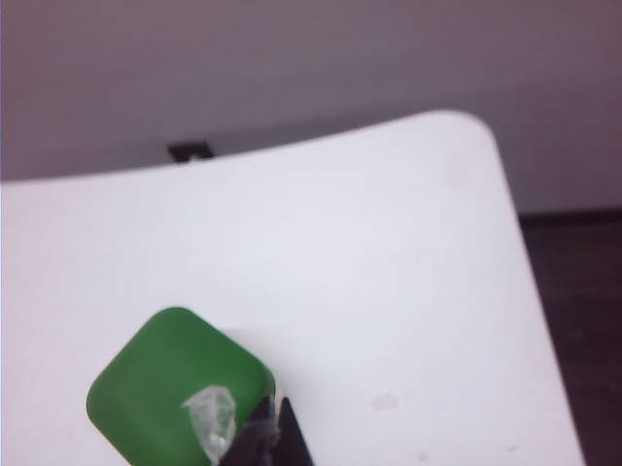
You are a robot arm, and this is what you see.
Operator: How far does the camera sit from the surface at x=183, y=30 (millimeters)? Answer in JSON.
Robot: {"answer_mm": 674}
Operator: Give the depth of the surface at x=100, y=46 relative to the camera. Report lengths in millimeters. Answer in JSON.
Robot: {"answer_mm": 705}
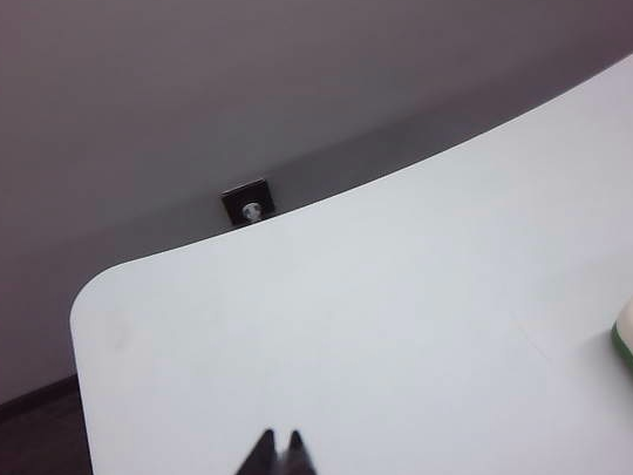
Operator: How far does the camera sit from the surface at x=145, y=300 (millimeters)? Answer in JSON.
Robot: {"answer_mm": 491}
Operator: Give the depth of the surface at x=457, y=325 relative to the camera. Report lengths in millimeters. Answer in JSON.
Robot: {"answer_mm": 431}
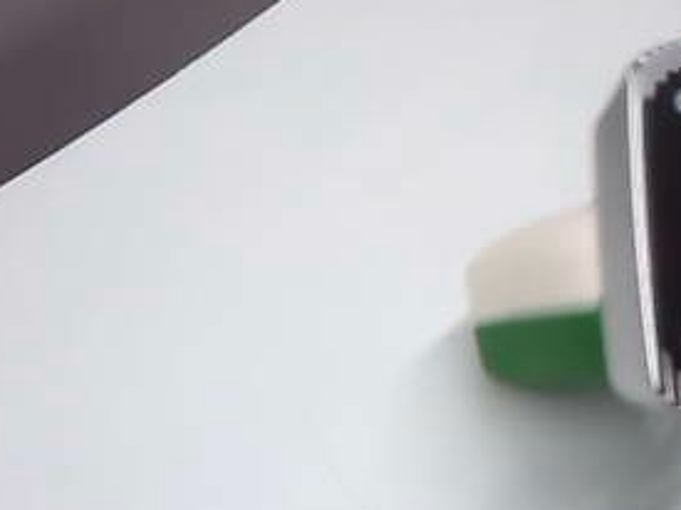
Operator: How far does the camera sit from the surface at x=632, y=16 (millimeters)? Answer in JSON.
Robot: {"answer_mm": 544}
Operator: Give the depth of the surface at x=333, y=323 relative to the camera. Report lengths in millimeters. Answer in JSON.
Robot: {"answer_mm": 439}
